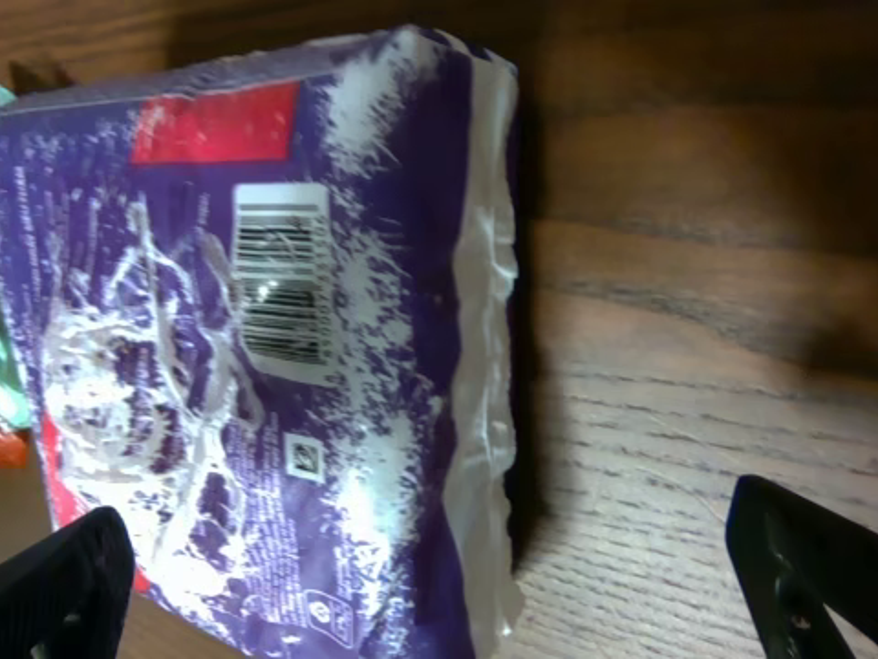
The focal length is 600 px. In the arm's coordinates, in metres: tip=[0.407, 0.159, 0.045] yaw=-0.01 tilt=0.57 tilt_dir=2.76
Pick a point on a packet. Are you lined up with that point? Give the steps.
Packet: pixel (247, 216)
Spot straight below the gripper: (451, 505)
Error right in the image ~ -0.029 m
Error up in the image ~ 0.051 m
Image right, in the arm's axes = (cos(yaw), sin(yaw)) = (cos(-0.01), sin(-0.01)) = (1.000, -0.010)
Image up, in the arm's axes = (-sin(yaw), cos(yaw)) = (0.010, 1.000)
Move = error right * image right + error up * image up = -0.029 * (1.000, -0.010) + 0.051 * (0.010, 1.000) = (-0.028, 0.051) m
New position = tip + move = (0.407, 0.159) + (-0.028, 0.051) = (0.379, 0.210) m
Distance to move = sqrt((-0.028)**2 + 0.051**2) = 0.058 m
Lined up (within 0.02 m)? 0.058 >= 0.02, so no
